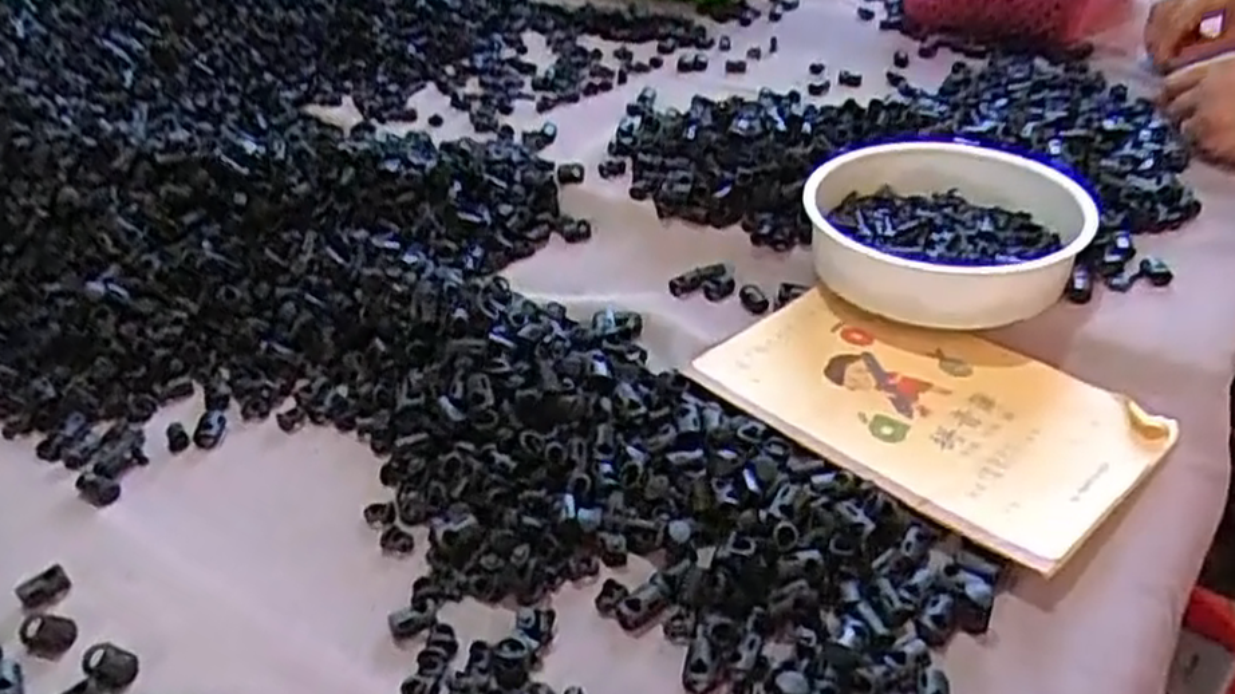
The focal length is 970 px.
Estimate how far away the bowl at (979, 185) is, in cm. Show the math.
Edge pixels: (804, 211), (1099, 211)
Actual span ≈ 18.2 cm
Span in the image = 1099 − 804 = 295 px
Distance = focal length × actual span ÷ span in the image = 970 × 18.2 ÷ 295 = 59.8 cm
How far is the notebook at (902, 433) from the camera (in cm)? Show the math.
Edge pixels: (755, 323), (1119, 503)
Actual span ≈ 21.3 cm
Span in the image = √((1119 − 755)² + (503 − 323)²) = 406 px
Distance = focal length × actual span ÷ span in the image = 970 × 21.3 ÷ 406 = 50.9 cm
